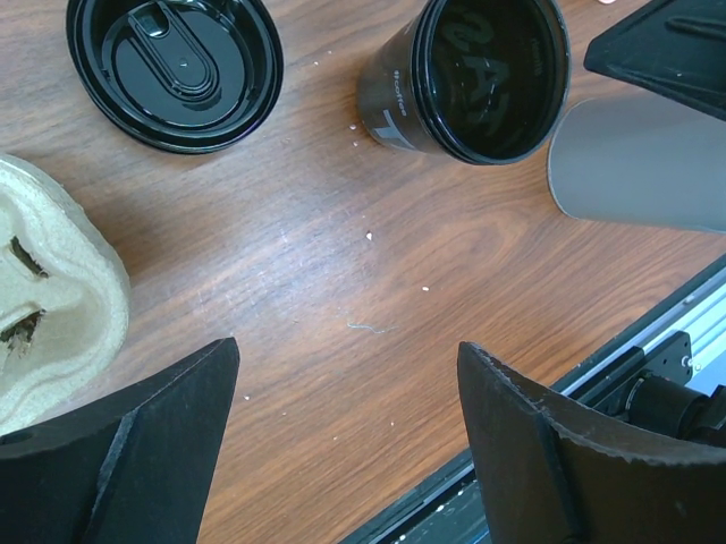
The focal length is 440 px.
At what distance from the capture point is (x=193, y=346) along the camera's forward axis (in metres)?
0.27

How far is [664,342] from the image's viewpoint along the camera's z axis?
19.89 inches

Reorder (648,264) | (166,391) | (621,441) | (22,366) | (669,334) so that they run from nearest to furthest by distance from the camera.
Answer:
(621,441) → (166,391) → (22,366) → (648,264) → (669,334)

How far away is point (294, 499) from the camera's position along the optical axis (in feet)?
1.07

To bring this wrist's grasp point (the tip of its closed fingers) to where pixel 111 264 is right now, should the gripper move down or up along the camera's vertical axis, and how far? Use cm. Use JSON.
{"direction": "up", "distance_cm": 2.9}

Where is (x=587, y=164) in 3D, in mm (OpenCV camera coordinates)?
(170, -87, 344)

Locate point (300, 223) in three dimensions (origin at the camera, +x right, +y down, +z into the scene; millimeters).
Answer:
(-46, -34, 287)

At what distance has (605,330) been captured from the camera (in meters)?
0.46

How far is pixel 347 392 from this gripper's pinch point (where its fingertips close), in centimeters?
19.2

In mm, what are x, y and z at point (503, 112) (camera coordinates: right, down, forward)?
(77, -95, 256)

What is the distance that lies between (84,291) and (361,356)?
18.4 centimetres

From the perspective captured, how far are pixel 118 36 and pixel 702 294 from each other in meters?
0.64

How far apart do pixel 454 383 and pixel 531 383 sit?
28.3cm

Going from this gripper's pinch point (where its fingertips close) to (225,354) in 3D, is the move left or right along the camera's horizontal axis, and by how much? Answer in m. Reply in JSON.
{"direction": "left", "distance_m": 0.036}

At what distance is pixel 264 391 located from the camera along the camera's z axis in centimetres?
29.9

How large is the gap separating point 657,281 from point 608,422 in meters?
0.49

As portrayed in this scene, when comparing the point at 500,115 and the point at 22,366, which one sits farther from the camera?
the point at 500,115

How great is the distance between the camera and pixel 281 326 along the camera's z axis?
0.29 m

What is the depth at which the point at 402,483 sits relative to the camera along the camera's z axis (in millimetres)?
371

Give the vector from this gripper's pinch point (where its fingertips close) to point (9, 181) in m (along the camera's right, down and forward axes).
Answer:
(-0.123, -0.058, 0.010)

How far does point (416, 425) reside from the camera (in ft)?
1.20

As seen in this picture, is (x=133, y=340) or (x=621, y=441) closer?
(x=621, y=441)

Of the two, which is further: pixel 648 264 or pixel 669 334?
pixel 669 334

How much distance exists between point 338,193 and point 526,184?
17.0 centimetres

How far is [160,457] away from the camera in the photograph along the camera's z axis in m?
0.09

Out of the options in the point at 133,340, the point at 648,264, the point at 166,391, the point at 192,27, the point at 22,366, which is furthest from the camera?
the point at 648,264

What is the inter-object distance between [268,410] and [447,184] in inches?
8.21
